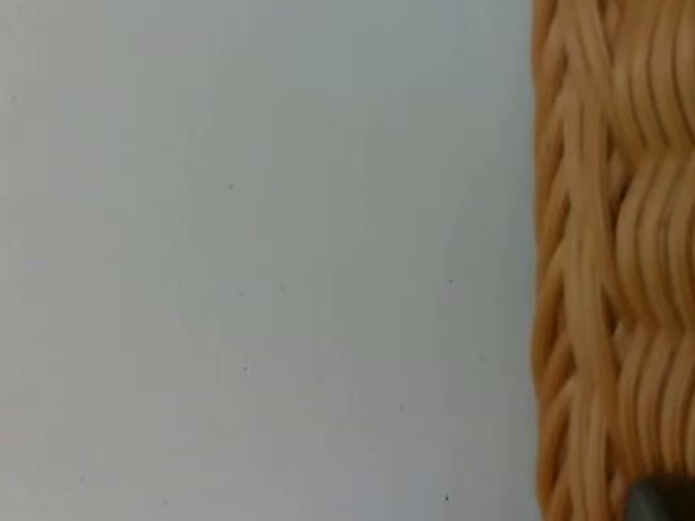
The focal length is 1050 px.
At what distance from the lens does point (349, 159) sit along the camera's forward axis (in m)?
0.214

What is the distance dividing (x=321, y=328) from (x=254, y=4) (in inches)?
2.56

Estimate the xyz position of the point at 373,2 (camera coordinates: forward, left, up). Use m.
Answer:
(0.218, -0.005, 0.053)

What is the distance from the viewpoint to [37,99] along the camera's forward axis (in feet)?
0.621

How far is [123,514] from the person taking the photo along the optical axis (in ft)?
0.640

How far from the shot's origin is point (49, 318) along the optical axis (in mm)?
190

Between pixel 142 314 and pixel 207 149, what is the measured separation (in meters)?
0.034

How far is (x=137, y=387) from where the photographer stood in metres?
0.197

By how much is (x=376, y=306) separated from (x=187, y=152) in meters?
0.050

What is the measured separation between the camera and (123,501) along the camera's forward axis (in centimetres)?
19.5

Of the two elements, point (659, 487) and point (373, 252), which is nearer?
point (659, 487)

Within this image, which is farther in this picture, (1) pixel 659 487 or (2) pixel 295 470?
(2) pixel 295 470

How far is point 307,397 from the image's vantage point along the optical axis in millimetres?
209

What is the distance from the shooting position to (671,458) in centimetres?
11.0

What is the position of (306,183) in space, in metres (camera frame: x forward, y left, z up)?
(0.210, 0.008, 0.015)

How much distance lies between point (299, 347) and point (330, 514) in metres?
0.034

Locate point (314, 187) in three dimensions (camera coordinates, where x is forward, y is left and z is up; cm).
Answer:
(21.1, 0.7, 1.5)

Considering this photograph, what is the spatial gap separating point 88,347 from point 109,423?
1.4 cm

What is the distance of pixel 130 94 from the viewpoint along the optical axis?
0.196 meters

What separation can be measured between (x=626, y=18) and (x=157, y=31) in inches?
4.13

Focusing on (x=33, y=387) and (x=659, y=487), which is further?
(x=33, y=387)
